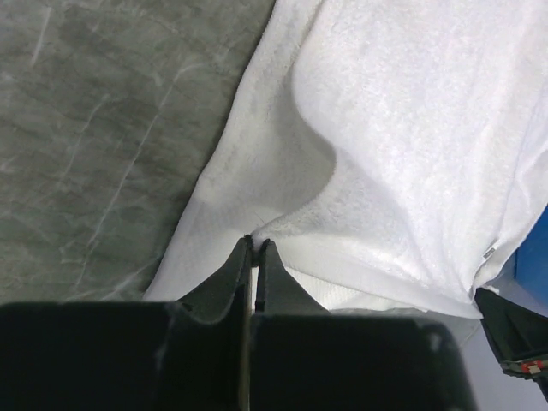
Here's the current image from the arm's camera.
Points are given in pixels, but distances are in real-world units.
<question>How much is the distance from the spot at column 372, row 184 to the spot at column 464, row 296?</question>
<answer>23.3 centimetres</answer>
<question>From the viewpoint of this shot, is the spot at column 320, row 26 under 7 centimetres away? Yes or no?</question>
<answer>no</answer>
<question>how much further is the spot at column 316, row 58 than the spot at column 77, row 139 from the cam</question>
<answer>3.4 centimetres</answer>
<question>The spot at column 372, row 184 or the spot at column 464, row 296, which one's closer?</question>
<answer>the spot at column 372, row 184</answer>
